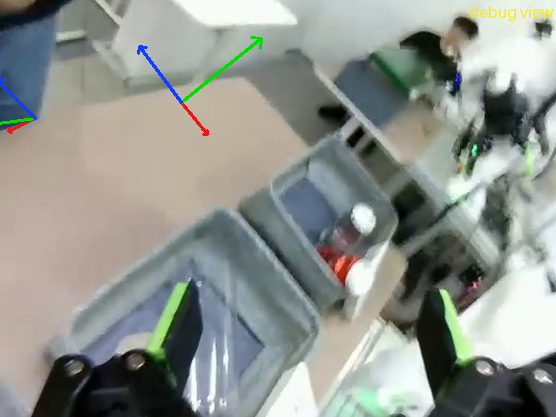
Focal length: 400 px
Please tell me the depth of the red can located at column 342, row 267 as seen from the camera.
The depth is 62.9 centimeters.
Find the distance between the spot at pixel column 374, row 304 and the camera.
The depth is 75.4 centimeters.
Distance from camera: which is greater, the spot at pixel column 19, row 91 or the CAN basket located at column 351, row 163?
The CAN basket located at column 351, row 163 is farther.
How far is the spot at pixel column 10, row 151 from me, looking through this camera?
It's about 48.4 centimeters away.
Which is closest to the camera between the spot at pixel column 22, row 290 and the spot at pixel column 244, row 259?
That's the spot at pixel column 22, row 290.
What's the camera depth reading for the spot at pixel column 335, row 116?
I'd estimate 305.9 centimeters.
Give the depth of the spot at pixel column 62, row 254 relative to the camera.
46.1 centimeters, roughly.
